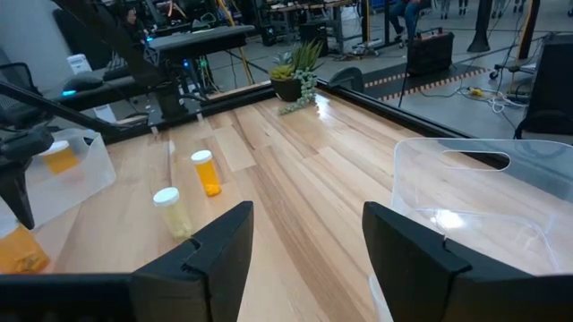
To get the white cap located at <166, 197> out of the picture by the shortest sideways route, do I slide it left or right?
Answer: left
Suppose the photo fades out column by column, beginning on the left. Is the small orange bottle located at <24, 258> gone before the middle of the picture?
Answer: yes
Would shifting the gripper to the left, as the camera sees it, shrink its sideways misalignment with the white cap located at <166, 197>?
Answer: yes
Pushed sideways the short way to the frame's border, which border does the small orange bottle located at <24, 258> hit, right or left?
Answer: left
